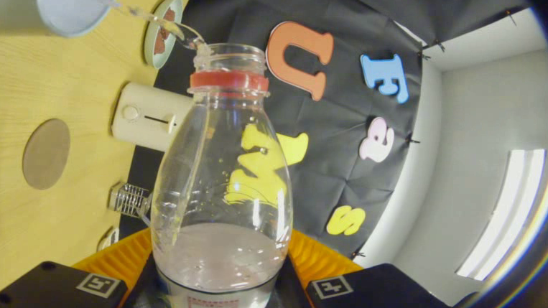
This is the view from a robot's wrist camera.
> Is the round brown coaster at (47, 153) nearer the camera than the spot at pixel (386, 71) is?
Yes
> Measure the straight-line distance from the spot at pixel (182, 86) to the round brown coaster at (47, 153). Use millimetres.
571
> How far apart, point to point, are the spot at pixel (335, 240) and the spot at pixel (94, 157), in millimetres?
1235
